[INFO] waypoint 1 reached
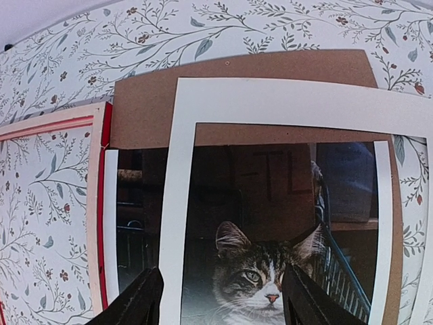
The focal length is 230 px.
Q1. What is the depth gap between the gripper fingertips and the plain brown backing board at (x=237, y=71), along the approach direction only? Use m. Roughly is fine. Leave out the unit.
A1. 0.19

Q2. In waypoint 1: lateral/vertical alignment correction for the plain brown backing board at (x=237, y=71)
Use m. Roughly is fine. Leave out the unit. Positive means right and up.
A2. +0.02, +0.07

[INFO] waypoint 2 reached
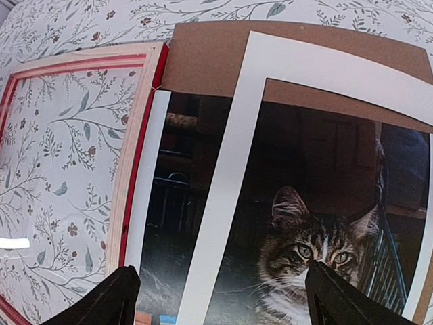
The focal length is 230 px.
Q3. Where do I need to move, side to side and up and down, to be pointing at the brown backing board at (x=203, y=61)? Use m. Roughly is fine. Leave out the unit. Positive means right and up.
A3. -0.01, +0.09

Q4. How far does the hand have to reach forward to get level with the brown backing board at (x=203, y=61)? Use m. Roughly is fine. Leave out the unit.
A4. 0.17

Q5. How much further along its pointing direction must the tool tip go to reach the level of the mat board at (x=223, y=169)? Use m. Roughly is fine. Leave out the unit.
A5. 0.11

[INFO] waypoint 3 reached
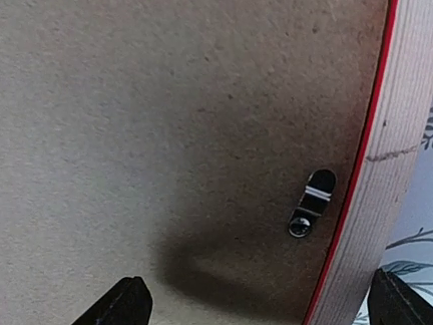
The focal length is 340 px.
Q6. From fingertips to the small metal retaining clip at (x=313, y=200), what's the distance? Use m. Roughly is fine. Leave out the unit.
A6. 0.03

